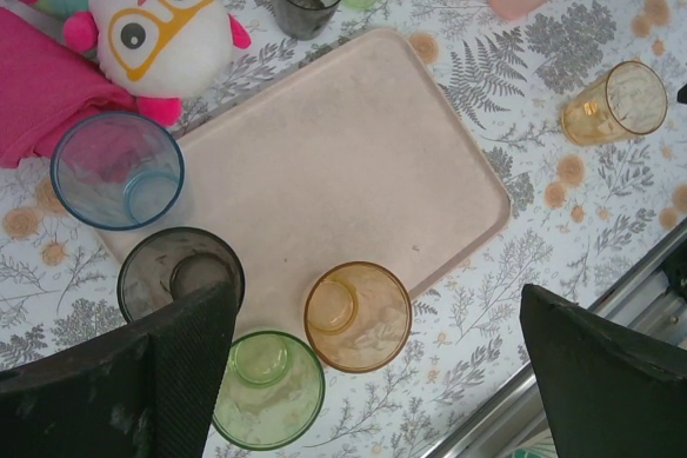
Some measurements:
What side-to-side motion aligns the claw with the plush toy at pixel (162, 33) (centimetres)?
To line the gripper up with the plush toy at pixel (162, 33), it needs to move 18.1 centimetres left.
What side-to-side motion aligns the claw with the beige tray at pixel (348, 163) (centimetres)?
To line the gripper up with the beige tray at pixel (348, 163), it needs to move 3.0 centimetres left.
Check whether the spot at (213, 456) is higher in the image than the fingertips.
No.
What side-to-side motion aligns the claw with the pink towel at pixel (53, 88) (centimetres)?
To line the gripper up with the pink towel at pixel (53, 88), it needs to move 26.4 centimetres left.
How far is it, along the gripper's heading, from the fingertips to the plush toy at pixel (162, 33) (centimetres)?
Projected onto the approach axis, the distance from the fingertips to the plush toy at pixel (162, 33) comes to 29.2 centimetres.
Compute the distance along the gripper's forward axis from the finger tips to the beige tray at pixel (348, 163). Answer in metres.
The forward distance from the fingertips along the gripper's pointing direction to the beige tray at pixel (348, 163) is 0.298 metres.
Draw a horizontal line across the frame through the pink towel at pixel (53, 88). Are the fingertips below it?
Yes.
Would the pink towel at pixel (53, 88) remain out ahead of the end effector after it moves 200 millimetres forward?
yes
